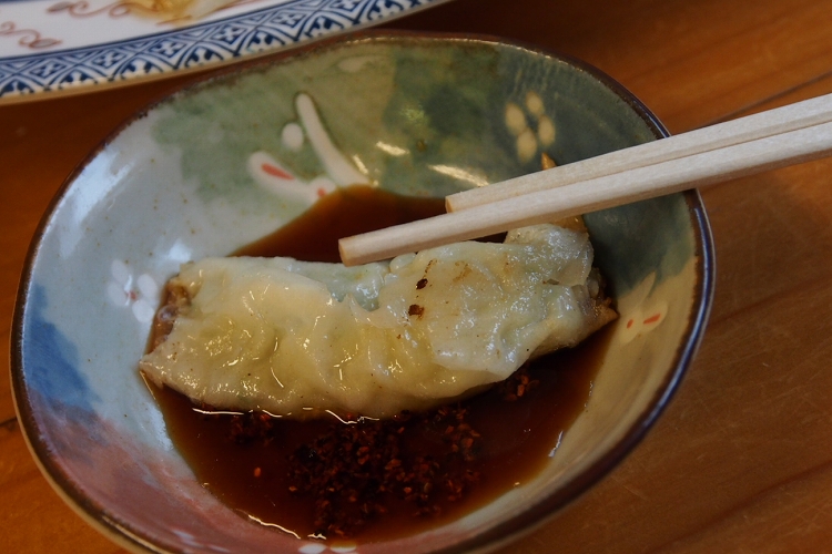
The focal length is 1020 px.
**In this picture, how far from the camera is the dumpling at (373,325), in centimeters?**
Roughly 17.7 centimeters

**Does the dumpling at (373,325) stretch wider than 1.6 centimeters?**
Yes

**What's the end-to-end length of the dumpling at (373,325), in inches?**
Roughly 3.2 inches

